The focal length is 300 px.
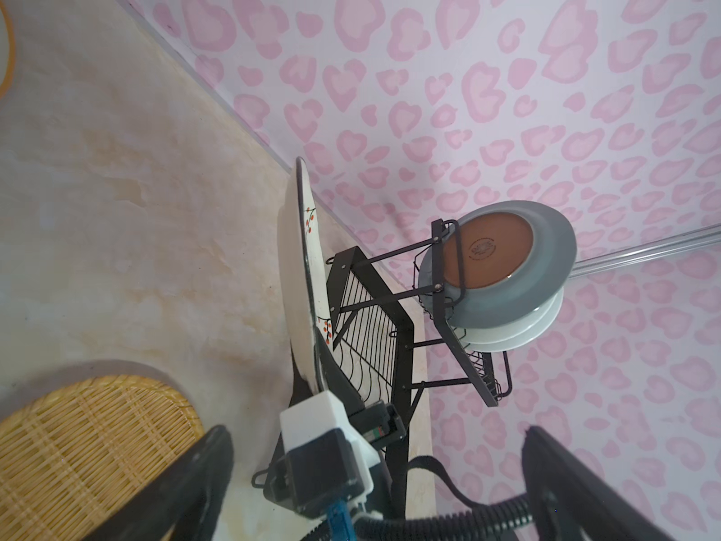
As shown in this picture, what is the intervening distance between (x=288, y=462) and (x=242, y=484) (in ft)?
0.956

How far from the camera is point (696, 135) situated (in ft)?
1.794

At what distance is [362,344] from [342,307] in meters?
0.156

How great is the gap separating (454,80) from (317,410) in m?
0.521

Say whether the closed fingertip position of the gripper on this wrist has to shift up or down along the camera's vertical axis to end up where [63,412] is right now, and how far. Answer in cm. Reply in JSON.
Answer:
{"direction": "down", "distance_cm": 5.5}

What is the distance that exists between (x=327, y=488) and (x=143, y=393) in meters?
0.248

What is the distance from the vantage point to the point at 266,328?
0.460 meters

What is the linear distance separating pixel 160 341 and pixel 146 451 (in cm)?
9.8

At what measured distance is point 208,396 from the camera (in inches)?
14.37

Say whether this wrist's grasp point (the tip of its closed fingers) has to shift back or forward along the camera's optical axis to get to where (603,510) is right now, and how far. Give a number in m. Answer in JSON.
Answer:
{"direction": "back", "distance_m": 0.034}

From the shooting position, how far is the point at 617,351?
0.741 metres

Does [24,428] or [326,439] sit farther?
[24,428]

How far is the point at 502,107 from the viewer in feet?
1.713

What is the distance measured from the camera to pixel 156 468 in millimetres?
296

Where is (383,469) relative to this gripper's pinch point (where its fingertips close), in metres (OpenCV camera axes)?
(0.014, 0.090, 0.134)

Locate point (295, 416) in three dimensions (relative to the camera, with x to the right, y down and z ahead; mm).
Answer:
(-33, 71, 159)

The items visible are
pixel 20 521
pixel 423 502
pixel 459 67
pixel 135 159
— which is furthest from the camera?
pixel 423 502

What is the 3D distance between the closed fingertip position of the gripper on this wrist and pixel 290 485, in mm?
75

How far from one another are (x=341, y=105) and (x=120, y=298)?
1.376ft

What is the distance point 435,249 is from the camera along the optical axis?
477 millimetres

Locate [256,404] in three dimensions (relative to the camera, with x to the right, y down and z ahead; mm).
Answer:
(-139, 168, 414)

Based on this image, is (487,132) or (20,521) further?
(487,132)

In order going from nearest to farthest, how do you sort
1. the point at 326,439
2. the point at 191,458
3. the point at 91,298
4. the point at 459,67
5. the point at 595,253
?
1. the point at 191,458
2. the point at 326,439
3. the point at 91,298
4. the point at 459,67
5. the point at 595,253

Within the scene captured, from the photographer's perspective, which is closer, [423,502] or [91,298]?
[91,298]

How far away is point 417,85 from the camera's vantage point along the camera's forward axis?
500 millimetres

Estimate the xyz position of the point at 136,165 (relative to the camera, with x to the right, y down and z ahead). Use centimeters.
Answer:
(-25.9, -11.4, 36.5)

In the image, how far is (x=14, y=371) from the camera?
24.8cm
